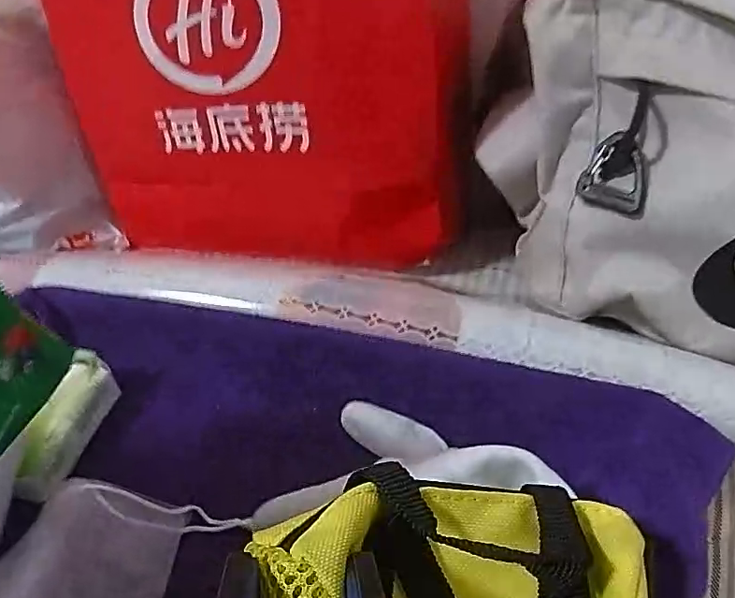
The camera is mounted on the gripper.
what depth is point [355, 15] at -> It's roughly 9.8 inches from the lens.
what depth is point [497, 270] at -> It's roughly 13.6 inches from the lens.
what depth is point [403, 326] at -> It's roughly 9.9 inches from the lens.
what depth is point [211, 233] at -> It's roughly 13.9 inches from the lens.
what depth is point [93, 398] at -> It's roughly 9.7 inches from the lens.
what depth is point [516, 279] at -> It's roughly 13.3 inches from the lens.
